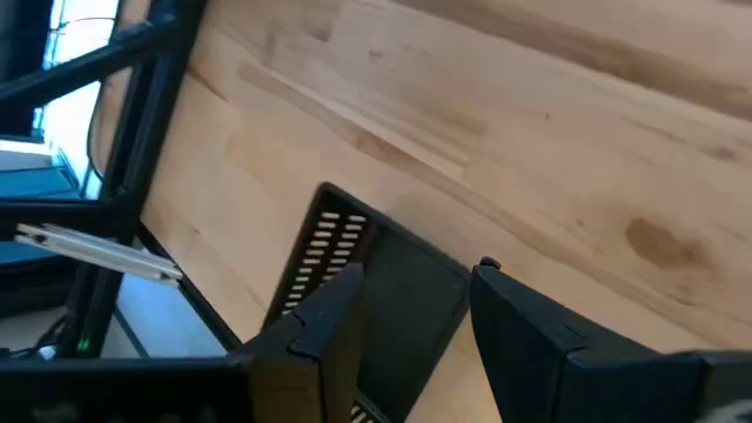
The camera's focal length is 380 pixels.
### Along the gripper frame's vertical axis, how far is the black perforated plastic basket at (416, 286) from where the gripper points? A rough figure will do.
Down: 8 centimetres.

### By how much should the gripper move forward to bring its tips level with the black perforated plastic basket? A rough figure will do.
13 centimetres.

